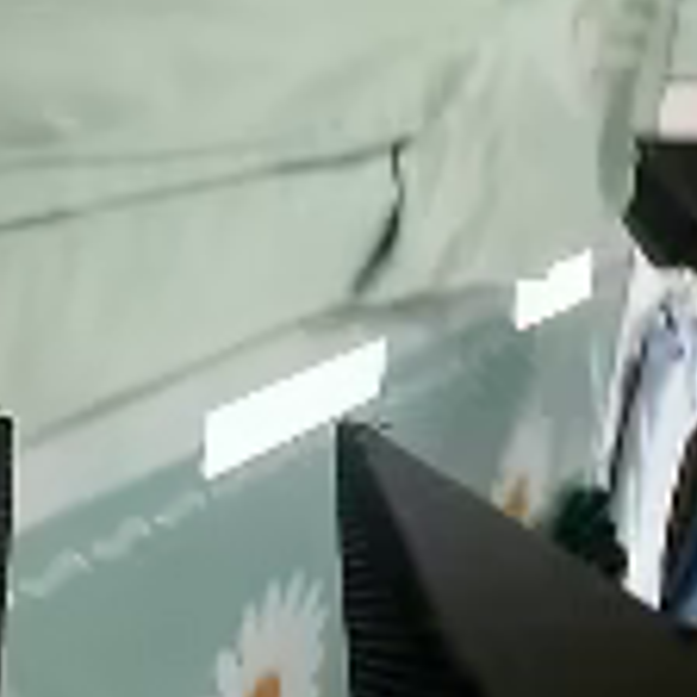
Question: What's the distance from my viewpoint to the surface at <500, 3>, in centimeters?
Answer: The surface at <500, 3> is at a depth of 64.3 centimeters.

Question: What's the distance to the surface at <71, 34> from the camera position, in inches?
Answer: The surface at <71, 34> lies at roughly 14.5 inches from the camera.

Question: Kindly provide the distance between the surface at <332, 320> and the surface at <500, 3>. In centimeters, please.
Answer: Taking depth into account, the surface at <332, 320> and the surface at <500, 3> are 17.5 centimeters apart.

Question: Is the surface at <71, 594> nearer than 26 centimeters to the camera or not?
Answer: no

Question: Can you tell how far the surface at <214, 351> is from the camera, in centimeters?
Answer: The surface at <214, 351> sits 48.1 centimeters from the camera.

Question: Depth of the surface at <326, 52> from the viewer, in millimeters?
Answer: In camera coordinates, the surface at <326, 52> has a depth of 501 millimeters.

